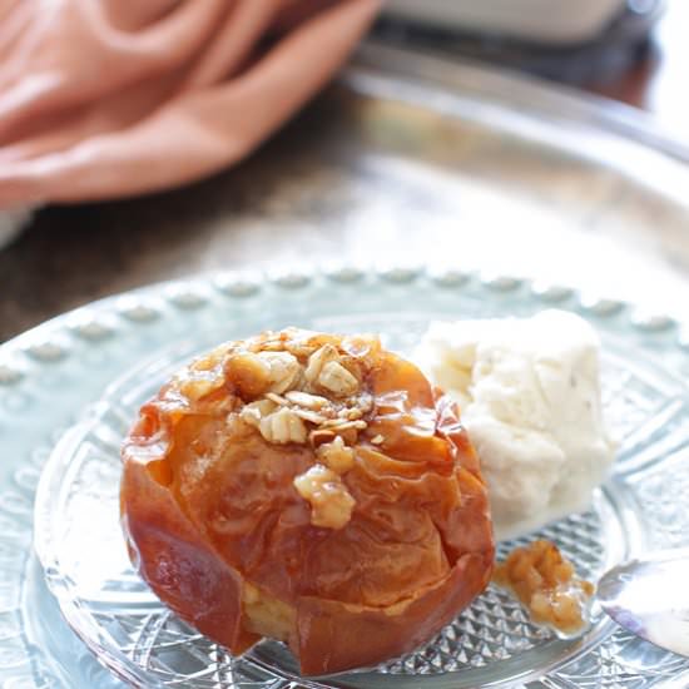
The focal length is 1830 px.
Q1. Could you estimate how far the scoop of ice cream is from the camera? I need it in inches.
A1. Around 15.7 inches.

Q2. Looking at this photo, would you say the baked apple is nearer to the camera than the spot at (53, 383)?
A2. Yes.

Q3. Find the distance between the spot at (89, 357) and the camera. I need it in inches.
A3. Around 17.7 inches.

